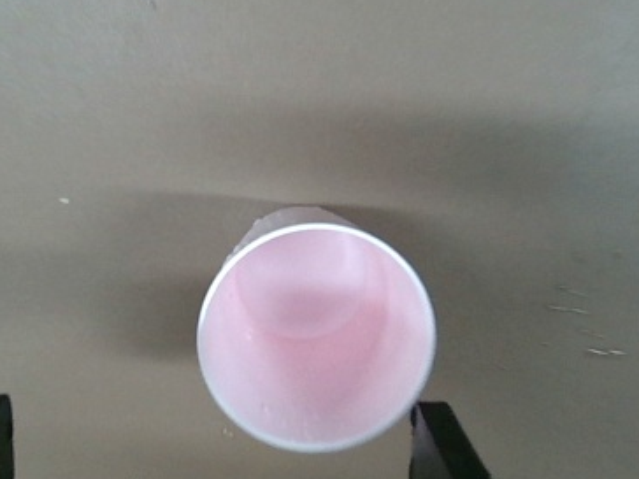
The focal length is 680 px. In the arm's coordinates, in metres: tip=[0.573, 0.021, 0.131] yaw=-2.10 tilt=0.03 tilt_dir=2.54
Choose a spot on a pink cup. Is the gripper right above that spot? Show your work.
Pink cup: at (315, 332)
Going straight down, the gripper lands at: (233, 287)
Error right in the picture ≈ 0.035 m
Error up in the picture ≈ -0.022 m
Picture right, in the arm's axes = (cos(yaw), sin(yaw)) = (cos(-2.10), sin(-2.10)) = (-0.505, -0.863)
Picture up, in the arm's axes = (-sin(yaw), cos(yaw)) = (0.863, -0.505)
Move = error right × picture right + error up × picture up = 0.035 × (-0.505, -0.863) + (-0.022) × (0.863, -0.505) = (-0.037, -0.019) m
Target = tip + move = (0.573, 0.021) + (-0.037, -0.019) = (0.536, 0.002) m
Distance to move = √((-0.037)² + (-0.019)²) = 0.042 m
Lined up (within 0.02 m)? 0.042 ≥ 0.02, so no
